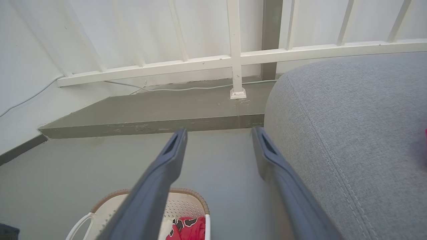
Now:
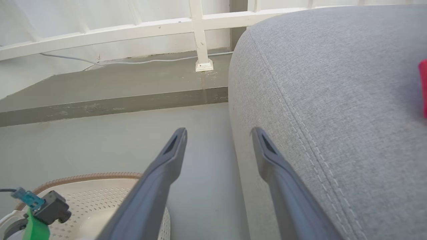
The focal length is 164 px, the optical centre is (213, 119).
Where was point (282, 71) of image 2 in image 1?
[319, 119]
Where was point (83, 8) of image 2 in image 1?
[138, 44]
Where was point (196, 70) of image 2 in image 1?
[231, 97]
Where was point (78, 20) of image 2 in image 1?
[138, 57]
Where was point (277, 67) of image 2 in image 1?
[315, 115]
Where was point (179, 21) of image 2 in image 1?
[220, 58]
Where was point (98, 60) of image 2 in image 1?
[145, 85]
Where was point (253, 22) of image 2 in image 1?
[285, 58]
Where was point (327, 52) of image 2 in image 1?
[356, 107]
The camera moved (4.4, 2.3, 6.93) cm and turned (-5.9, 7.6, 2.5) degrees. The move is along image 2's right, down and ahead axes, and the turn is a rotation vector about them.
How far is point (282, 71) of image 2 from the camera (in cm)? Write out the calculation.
In image 1: (319, 119)
Lens distortion: small
Corrected for the turn = (319, 119) rotated by (5.9, -7.6, -2.5) degrees = (291, 99)
Shift in y = 99 - 71 = 28 px
Pixels from centre = 99 - 119 = -20 px
Depth = (focal length * move down - pixels from centre * move ahead) / shift = (164 * 2.3 - (-20) * 6.93) / 28 = (377.2 - (-138.6)) / 28 = 515.8 / 28 = 18.4 cm
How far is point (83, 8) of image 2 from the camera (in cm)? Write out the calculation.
In image 1: (138, 44)
Lens distortion: too large to triangulate
Estimated depth ~ 67.2 cm
